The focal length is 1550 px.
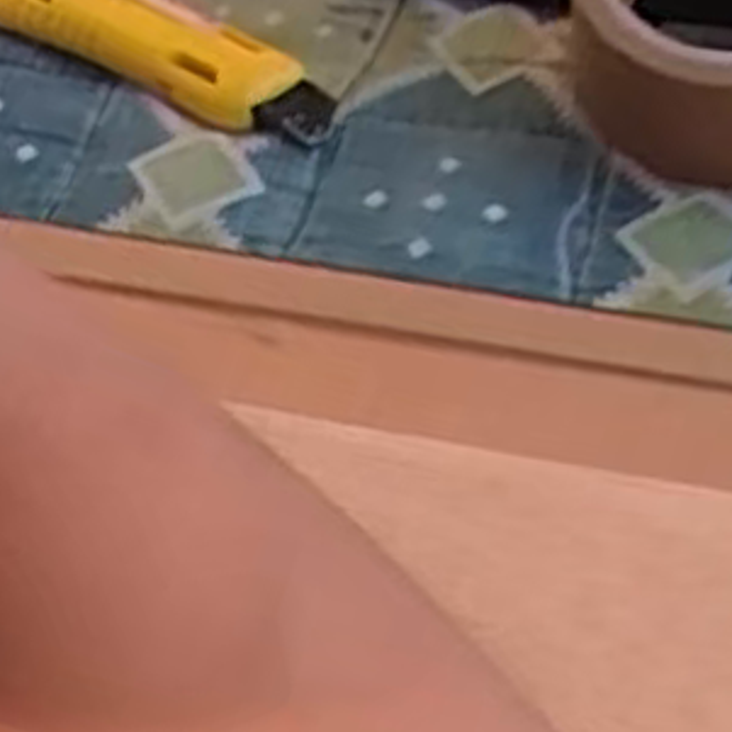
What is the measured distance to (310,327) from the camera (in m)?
0.413

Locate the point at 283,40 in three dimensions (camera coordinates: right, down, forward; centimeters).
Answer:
(-2.6, -10.4, 50.7)

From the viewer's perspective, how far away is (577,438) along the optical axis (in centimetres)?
37.5

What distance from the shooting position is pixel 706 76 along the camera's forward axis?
411 mm

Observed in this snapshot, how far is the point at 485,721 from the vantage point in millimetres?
177

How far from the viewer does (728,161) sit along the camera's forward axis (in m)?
0.439

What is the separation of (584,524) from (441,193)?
5.20 inches

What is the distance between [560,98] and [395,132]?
5.2cm

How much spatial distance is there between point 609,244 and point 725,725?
0.159 meters

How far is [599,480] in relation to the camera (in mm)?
366

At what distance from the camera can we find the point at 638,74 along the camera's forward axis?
16.52 inches

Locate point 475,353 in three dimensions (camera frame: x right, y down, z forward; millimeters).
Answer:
(28, -3, 398)

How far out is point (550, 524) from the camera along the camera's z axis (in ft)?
1.169

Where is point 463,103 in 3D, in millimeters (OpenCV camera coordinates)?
(30, -81, 488)

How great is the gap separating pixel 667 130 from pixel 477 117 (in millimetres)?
67

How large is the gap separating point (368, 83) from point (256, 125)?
40 millimetres

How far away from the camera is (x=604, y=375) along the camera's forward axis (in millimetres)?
388
